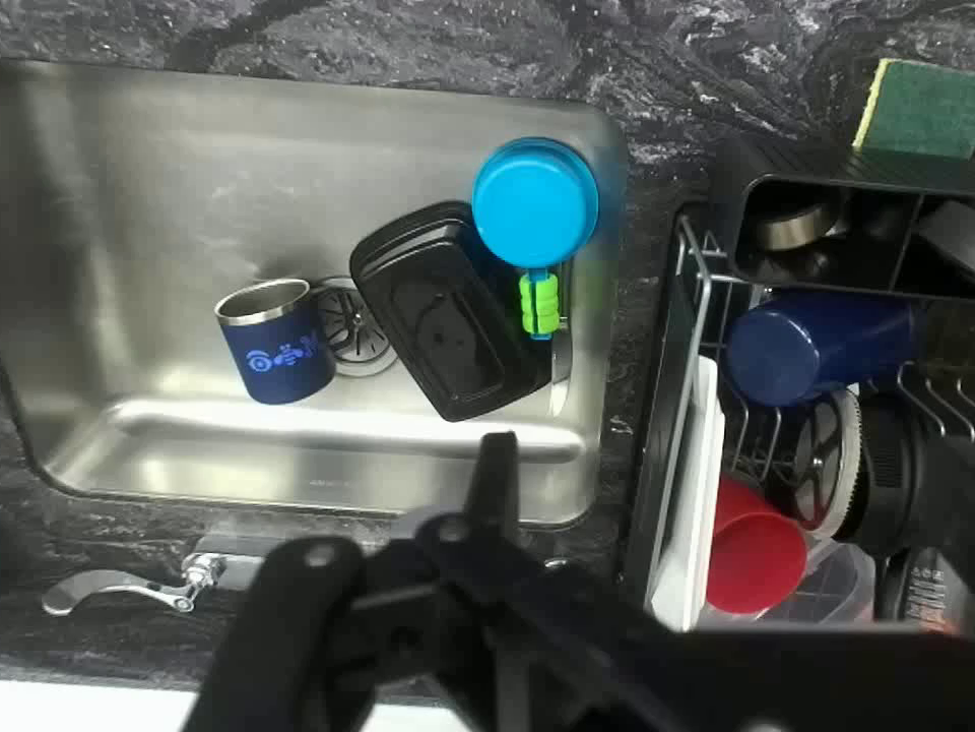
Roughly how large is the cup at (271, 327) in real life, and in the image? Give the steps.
Real size ≈ 11.6 cm
Edge pixels: (257, 284), (296, 400)
Size in pixels = √((296 − 257)² + (400 − 284)²) = 122 px
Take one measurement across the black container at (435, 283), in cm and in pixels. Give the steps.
Real size ≈ 21.1 cm
Edge pixels: (399, 219), (511, 402)
Size in pixels = √((511 − 399)² + (402 − 219)²) = 215 px
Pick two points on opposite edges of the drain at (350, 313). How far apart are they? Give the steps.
Real size ≈ 11.0 cm
Edge pixels: (338, 276), (370, 374)
Size in pixels = √((370 − 338)² + (374 − 276)²) = 103 px
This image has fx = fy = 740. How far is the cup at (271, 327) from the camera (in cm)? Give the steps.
Distance from the camera = focal length × real size / size in pixels = 740 × 11.6 / 122 = 70.4 cm
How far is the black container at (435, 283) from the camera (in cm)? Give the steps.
Distance from the camera = focal length × real size / size in pixels = 740 × 21.1 / 215 = 72.6 cm
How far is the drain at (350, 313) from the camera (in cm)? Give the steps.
Distance from the camera = focal length × real size / size in pixels = 740 × 11.0 / 103 = 79.0 cm
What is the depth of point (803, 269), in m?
0.437
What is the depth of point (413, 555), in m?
0.113
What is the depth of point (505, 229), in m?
0.658
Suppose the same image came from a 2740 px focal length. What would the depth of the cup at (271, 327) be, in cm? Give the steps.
Distance from the camera = focal length × real size / size in pixels = 2740 × 11.6 / 122 = 260.5 cm
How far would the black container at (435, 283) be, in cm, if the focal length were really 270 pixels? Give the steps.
Distance from the camera = focal length × real size / size in pixels = 270 × 21.1 / 215 = 26.5 cm
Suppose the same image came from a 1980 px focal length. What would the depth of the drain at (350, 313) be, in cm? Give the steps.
Distance from the camera = focal length × real size / size in pixels = 1980 × 11.0 / 103 = 211.5 cm
